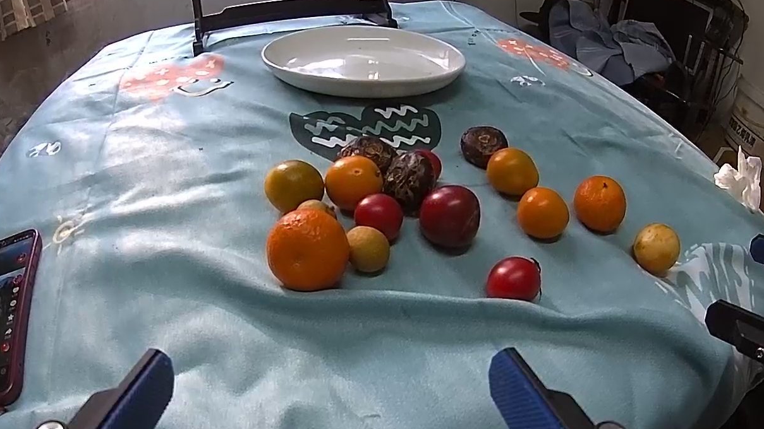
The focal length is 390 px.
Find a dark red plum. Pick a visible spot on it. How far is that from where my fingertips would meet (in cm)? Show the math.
Where the fingertips would meet: at (329, 341), depth ~ 13.1 cm
Dark red plum: at (449, 216), depth ~ 22.5 cm
Ahead = object depth - fingertip depth = 22.5 - 13.1 = 9.4 cm
Right of the fingertips ~ 7.1 cm
Down from the fingertips ~ -4.9 cm
Total distance = sqrt(ahead**2 + right**2 + down**2) = sqrt(9.4**2 + 7.1**2 + (-4.9)**2) = 12.8 cm
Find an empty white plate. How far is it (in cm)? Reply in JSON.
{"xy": [364, 61], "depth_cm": 48.5}
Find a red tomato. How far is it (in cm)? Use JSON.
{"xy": [512, 277], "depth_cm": 19.6}
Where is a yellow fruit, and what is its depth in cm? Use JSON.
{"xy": [656, 248], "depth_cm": 20.2}
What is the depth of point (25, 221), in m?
0.275
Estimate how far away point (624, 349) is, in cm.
16.3
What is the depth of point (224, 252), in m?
0.245
